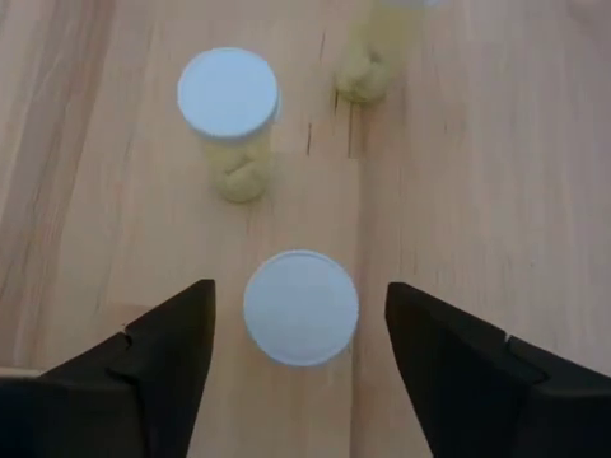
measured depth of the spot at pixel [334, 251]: 16.9cm.
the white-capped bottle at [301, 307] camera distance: 9.5cm.
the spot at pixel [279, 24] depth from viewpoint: 18.9cm.
